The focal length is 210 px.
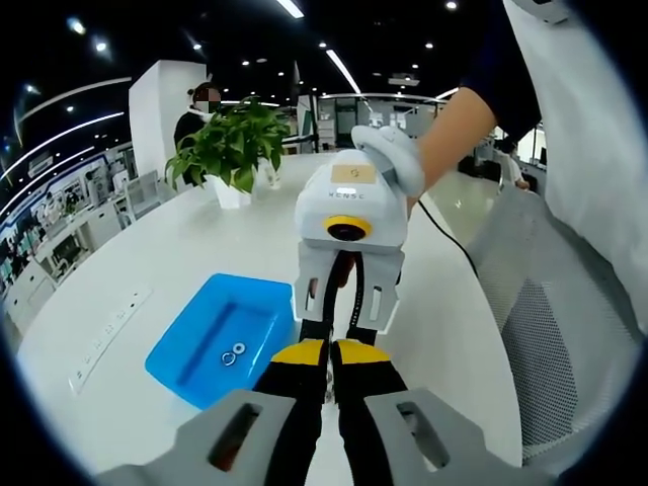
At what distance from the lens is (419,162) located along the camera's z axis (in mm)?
117

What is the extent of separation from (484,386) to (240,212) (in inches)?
26.71

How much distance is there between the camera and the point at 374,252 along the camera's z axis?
15.7 cm

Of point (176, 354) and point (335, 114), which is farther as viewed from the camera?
point (335, 114)

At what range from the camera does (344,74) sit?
12.899ft

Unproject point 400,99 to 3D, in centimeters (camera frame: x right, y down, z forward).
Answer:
(197.1, -394.8, 465.3)

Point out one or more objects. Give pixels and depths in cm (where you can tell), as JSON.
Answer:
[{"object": "potted plant", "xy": [227, 146], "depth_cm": 46.9}, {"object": "mesh chair", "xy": [568, 335]}]

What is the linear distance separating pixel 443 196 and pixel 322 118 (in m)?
3.96

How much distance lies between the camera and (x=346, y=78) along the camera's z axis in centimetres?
413.4

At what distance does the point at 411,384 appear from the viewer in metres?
0.17

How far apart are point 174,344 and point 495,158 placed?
6.11m

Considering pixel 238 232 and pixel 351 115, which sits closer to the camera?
pixel 238 232

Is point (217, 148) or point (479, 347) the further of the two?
point (217, 148)

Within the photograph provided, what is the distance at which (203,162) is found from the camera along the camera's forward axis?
475 mm

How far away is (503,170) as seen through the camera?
3630mm

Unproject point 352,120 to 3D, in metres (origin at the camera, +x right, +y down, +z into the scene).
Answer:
(0.665, -3.345, 5.121)

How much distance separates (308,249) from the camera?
170 mm

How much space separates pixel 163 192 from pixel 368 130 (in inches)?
119.32
